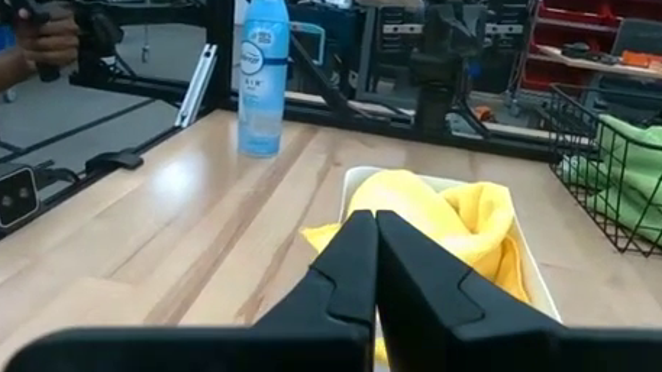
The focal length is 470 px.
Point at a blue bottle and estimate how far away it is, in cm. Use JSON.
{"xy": [265, 39], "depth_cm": 56.1}
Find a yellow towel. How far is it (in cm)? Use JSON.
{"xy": [465, 216], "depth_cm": 36.8}
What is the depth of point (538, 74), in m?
3.485
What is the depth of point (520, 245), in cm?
31.7
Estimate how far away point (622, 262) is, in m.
0.463
